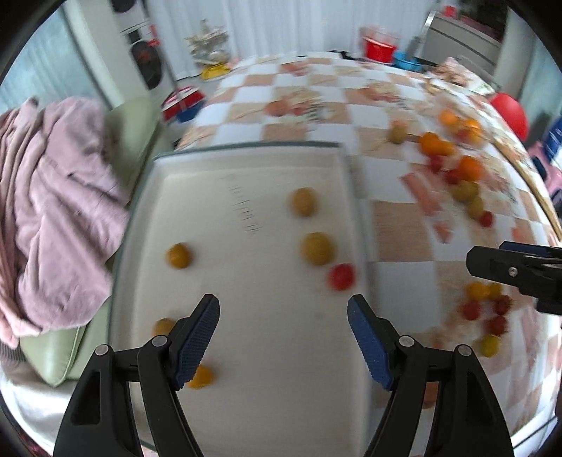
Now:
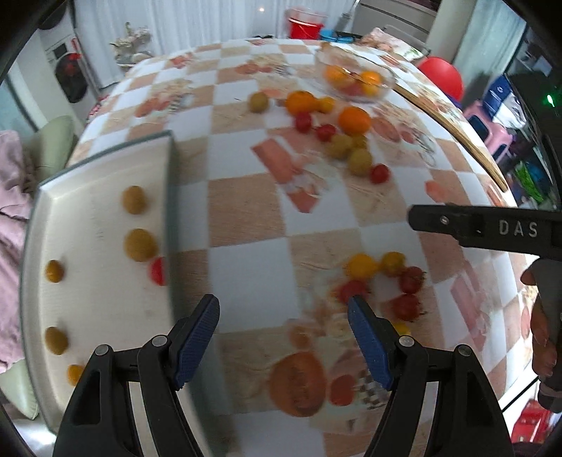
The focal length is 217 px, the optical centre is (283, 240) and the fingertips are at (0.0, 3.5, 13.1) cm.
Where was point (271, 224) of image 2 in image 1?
[424, 249]
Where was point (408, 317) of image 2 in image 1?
[498, 332]
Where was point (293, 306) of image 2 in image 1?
[436, 317]
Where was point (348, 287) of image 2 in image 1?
[468, 305]
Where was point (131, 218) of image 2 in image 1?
[301, 219]
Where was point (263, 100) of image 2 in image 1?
[403, 133]
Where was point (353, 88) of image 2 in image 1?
[464, 136]
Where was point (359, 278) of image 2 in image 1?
[475, 300]
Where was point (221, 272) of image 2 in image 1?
[388, 284]
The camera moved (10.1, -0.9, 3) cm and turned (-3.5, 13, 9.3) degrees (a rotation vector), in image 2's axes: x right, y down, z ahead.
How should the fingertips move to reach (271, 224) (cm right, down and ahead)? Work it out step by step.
Match in image 1: (424, 249)
Lens distortion: too large to triangulate
Depth ≈ 17.4 cm
Right of the camera = (x − centre x) × depth ÷ focal length = (271 − 283) × 17.4 ÷ 217 = -1.0 cm
Down from the camera = (y − centre y) × depth ÷ focal length = (224 − 240) × 17.4 ÷ 217 = -1.3 cm
From the fingertips = (right, down, depth) − fingertips = (-1.0, -1.3, 17.4) − (0.0, 3.5, 13.1) = (-1.0, -4.8, 4.3) cm
Would the fingertips close on that exact spot? no
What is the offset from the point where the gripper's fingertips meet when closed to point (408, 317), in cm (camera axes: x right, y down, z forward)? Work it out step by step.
Match in image 1: (498, 332)
Lens distortion: too large to triangulate
Depth ≈ 13.9 cm
Right of the camera ≈ 9.6 cm
Down from the camera ≈ 5.9 cm
From the fingertips = (right, down, depth) − fingertips = (9.6, 5.9, 13.9) − (0.0, 3.5, 13.1) = (9.6, 2.4, 0.8) cm
Would the fingertips close on that exact spot? no
